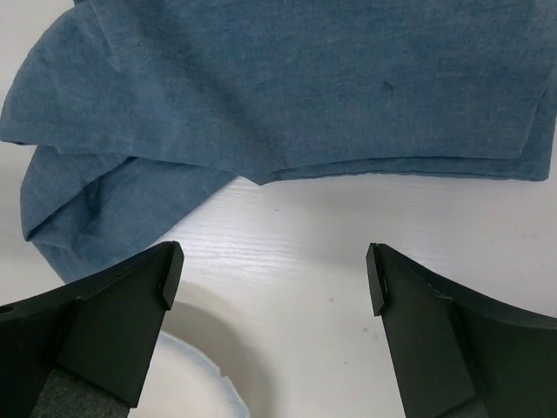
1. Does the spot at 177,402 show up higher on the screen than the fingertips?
No.
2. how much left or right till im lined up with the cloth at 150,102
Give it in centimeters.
Left by 7.9 cm.
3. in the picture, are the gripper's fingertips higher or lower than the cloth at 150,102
Lower.
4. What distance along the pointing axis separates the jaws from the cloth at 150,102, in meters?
0.102 m.
